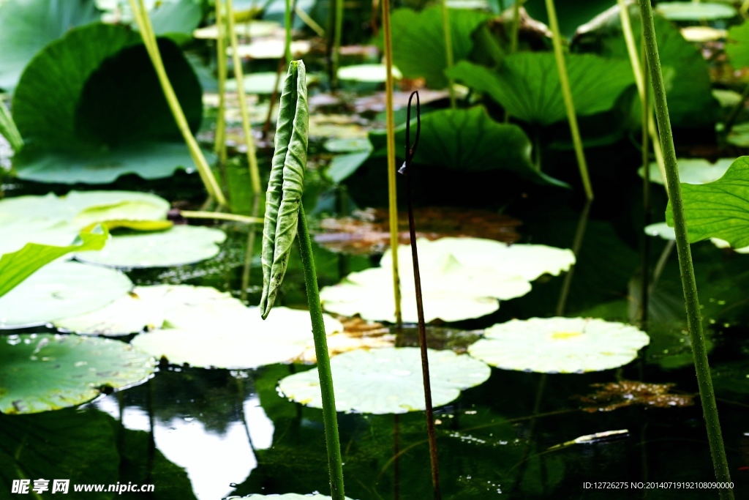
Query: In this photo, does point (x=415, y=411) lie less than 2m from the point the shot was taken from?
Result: yes
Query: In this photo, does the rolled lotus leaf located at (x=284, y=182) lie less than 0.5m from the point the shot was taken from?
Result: no
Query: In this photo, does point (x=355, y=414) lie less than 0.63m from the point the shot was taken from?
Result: no
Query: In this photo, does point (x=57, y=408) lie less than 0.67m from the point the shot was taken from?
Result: no
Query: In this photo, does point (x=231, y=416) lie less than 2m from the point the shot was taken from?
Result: yes
